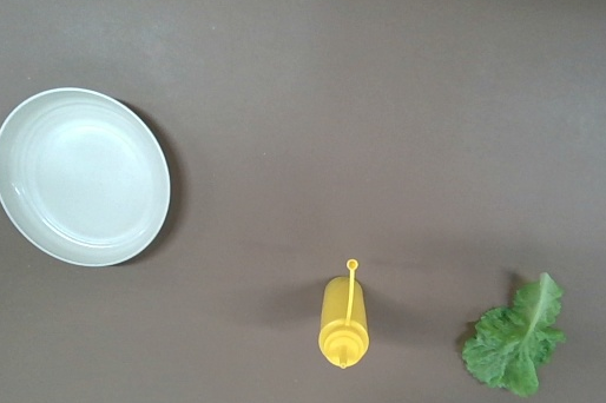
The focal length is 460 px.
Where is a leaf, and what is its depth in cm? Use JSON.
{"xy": [514, 338], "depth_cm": 55.9}
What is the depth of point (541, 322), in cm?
55.4
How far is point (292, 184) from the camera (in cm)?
53.3
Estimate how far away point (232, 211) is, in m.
0.543
